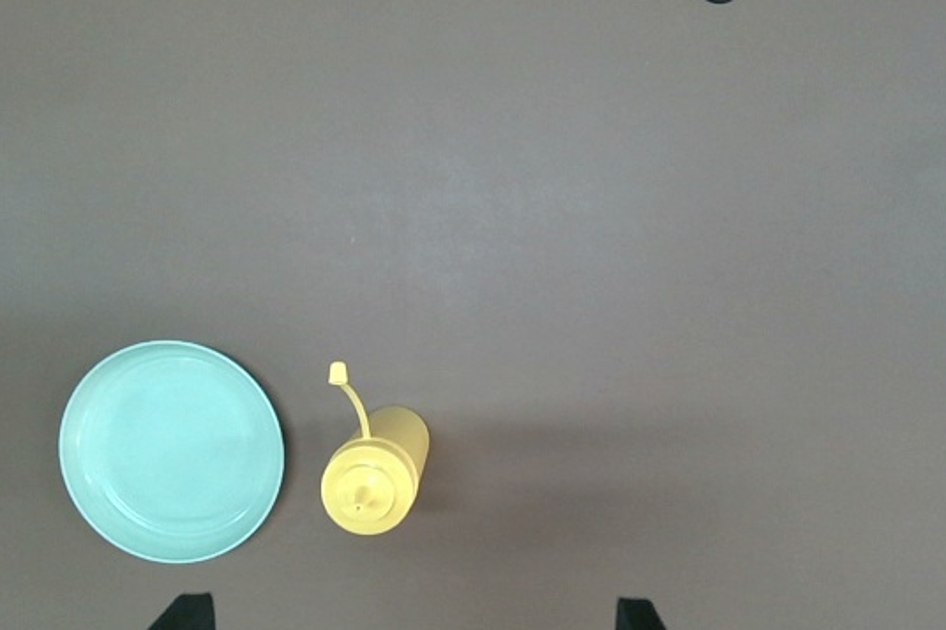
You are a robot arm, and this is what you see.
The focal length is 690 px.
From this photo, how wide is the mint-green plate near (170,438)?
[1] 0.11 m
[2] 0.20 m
2

